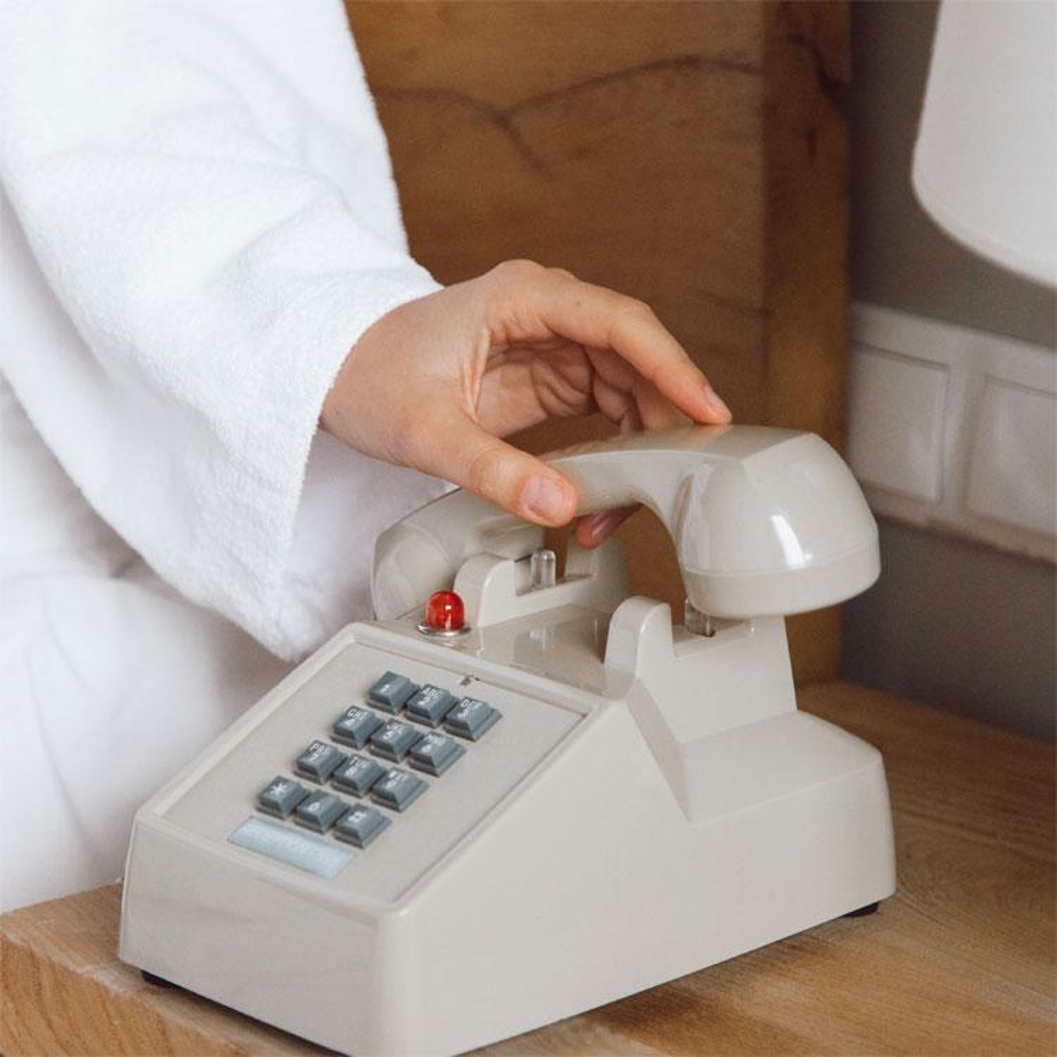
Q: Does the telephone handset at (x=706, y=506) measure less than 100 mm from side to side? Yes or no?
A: yes
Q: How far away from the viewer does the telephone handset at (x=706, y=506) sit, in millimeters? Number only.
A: 962
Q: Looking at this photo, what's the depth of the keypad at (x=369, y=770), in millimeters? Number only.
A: 946
